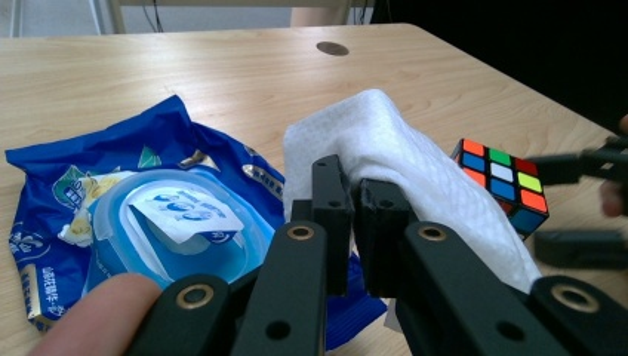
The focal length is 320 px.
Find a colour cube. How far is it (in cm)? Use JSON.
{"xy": [507, 174], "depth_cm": 21.0}
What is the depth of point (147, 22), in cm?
137.5
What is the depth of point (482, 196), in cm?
8.9
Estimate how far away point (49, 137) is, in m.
0.245
